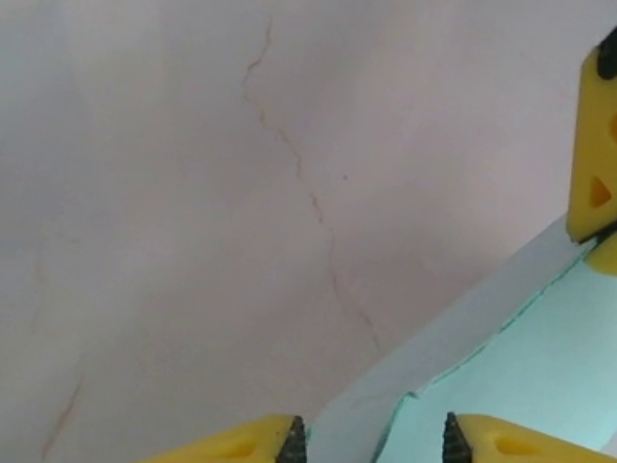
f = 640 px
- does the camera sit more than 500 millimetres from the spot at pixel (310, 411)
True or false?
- False.
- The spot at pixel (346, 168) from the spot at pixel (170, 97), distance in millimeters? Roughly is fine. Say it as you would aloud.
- Ninety-six millimetres.
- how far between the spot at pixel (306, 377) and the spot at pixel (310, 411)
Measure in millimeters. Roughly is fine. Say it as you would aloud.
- Thirteen millimetres.
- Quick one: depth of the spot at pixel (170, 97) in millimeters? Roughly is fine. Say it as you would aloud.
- Three hundred twenty-six millimetres.
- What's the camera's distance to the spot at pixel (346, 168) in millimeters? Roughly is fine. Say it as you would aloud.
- Three hundred nine millimetres.
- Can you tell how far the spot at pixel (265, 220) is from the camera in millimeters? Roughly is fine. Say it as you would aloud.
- Two hundred eighty-five millimetres.
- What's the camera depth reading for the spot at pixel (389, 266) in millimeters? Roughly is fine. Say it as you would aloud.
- Two hundred seventy-seven millimetres.
